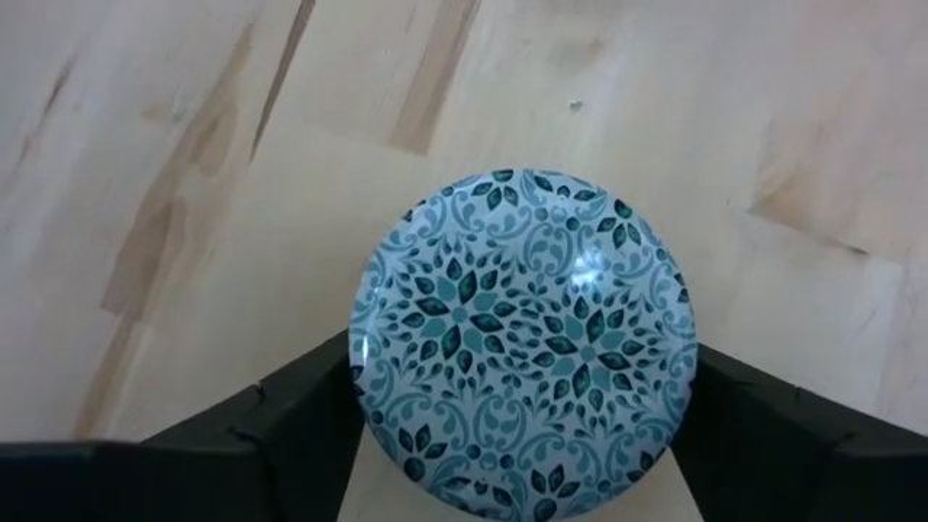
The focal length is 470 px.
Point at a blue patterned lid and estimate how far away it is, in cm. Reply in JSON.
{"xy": [524, 334], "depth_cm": 7.9}
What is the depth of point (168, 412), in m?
0.130
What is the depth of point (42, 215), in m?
0.136
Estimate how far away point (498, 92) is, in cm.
14.1
